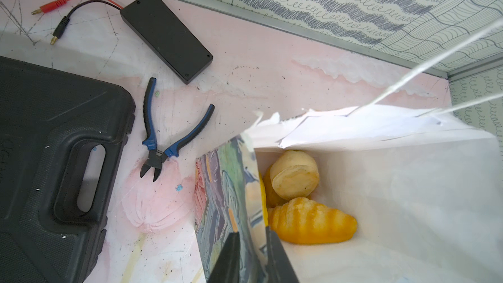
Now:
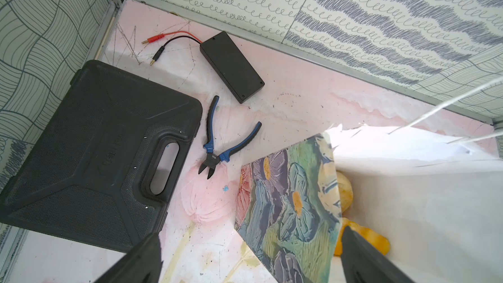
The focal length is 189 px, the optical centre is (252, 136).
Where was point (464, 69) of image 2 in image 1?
[425, 23]
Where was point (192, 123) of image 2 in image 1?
[116, 118]
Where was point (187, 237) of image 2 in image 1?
[137, 251]
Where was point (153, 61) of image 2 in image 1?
[56, 38]
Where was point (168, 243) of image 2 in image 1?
[114, 263]
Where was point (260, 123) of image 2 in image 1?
[212, 106]
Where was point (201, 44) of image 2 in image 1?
[122, 10]
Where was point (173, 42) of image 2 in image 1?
[81, 10]
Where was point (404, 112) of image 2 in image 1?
[368, 75]
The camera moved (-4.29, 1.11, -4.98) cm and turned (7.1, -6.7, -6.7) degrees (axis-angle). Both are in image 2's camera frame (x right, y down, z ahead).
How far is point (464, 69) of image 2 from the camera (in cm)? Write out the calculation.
Match in image 1: (425, 23)
Lens distortion: small, but non-square pixels can throw off triangulation
Depth by eye: about 46.7 cm
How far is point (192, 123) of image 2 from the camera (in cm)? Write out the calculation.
Match in image 1: (116, 118)
Lens distortion: small
With the camera's turn undone = (116, 118) rotated by (-7.1, 6.7, 6.7) degrees = (149, 129)
Disparity in x = 149 - 192 = -43 px
Pixels from centre = 149 - 252 = -103 px
Depth = (focal length * move right - pixels from centre * move ahead) / disparity = (189 * (-4.29) - (-103) * (-4.98)) / (-43) = (-810.81 - 512.94) / (-43) = -1323.75 / (-43) = 30.8 cm
